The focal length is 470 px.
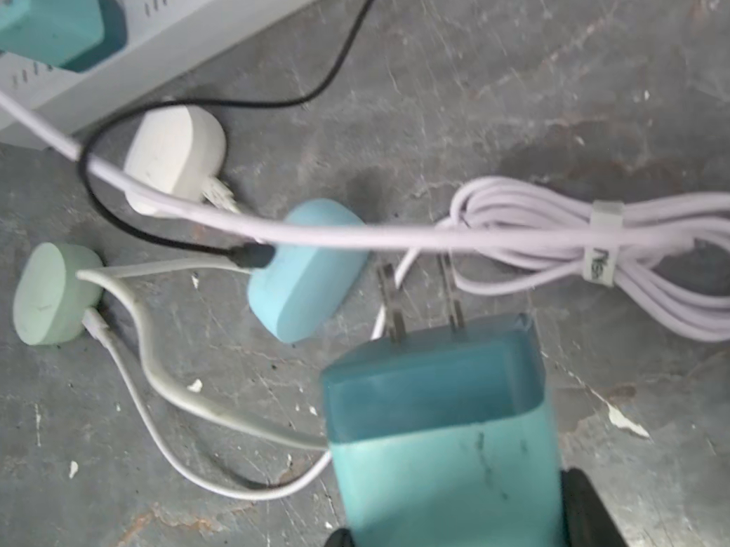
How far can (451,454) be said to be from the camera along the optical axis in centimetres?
7.9

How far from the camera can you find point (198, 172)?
11.29 inches

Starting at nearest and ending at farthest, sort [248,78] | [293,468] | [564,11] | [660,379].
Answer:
[660,379], [564,11], [293,468], [248,78]

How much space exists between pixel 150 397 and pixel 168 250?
8.0 cm

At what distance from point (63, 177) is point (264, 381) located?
0.22 meters

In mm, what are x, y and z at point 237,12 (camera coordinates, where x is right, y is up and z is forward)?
(-67, 135, 281)

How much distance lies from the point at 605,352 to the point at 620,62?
0.12 meters

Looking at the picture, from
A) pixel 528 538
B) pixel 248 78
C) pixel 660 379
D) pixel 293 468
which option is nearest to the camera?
pixel 528 538

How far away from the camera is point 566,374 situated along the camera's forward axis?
18.2 centimetres

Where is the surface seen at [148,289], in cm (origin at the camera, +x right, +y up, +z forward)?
(-12.4, -0.8, 32.1)

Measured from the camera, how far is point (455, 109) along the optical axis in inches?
8.82

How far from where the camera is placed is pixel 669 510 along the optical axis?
156 mm

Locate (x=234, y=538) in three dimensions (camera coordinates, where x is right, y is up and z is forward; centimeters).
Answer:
(-6.1, -12.4, 26.1)

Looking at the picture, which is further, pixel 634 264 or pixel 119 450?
pixel 119 450

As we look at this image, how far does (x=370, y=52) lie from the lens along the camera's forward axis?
255 mm

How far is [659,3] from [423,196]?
131 millimetres

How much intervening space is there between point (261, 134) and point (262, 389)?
0.13 metres

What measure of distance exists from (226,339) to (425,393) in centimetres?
21.9

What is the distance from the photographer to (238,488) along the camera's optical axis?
0.869 ft

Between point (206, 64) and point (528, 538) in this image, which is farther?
point (206, 64)

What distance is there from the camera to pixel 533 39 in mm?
206

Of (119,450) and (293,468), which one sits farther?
(119,450)

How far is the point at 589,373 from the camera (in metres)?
0.18
